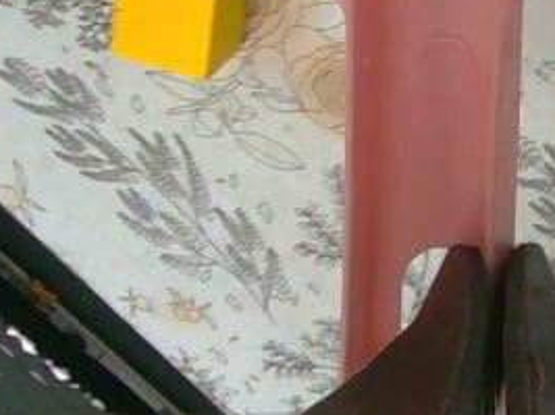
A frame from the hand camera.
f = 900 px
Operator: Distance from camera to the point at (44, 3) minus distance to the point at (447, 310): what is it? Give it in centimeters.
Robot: 15.8
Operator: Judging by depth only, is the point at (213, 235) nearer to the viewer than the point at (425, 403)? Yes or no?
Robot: No
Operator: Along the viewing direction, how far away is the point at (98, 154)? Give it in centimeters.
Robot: 28.6
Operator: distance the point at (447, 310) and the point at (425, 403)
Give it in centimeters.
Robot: 2.8
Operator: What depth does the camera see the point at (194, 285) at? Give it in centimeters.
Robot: 30.1
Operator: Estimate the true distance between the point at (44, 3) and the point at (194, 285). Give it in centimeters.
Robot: 9.6
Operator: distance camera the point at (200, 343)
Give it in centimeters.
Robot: 31.3
